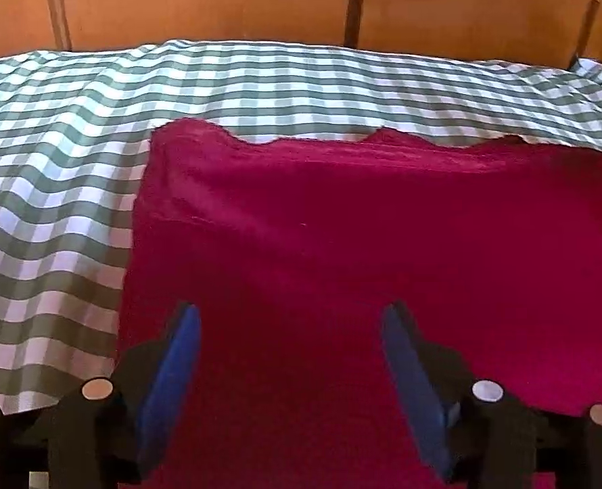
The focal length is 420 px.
1. From this vantage point, how far off is the surface at (303, 65)? A rough figure will do.
40 centimeters.
2. The surface at (177, 358) or the surface at (402, 28), which one's closer?
The surface at (177, 358).
3. Is the surface at (519, 189) more distant from the camera than 20 centimeters?
Yes.
4. I need to know if the surface at (385, 387) is closer than 9 centimeters to the camera.
No.
